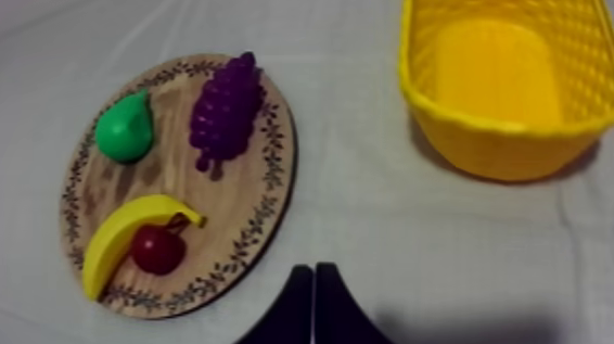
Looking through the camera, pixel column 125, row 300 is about 38.3 cm away.
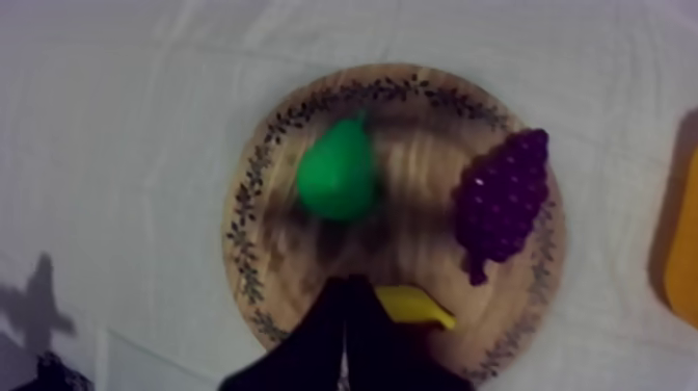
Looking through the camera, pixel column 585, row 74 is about 33.5 cm away.
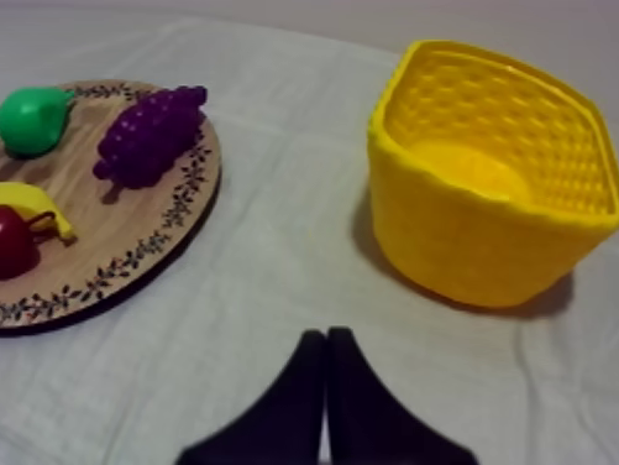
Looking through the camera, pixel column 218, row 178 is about 39.3 cm away.
